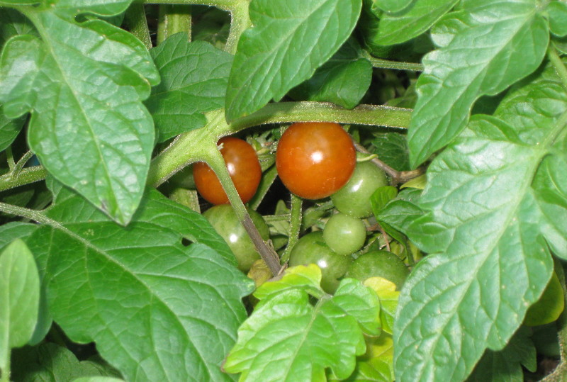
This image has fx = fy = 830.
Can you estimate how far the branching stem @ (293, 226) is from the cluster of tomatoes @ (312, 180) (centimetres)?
2.8 centimetres

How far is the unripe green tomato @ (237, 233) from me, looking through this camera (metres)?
0.295 metres

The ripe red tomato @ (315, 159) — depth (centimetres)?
28.3 centimetres

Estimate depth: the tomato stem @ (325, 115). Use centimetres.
28.9 centimetres

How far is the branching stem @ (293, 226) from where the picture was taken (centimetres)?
30.9 centimetres

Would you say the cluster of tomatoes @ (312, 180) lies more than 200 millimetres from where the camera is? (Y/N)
Y

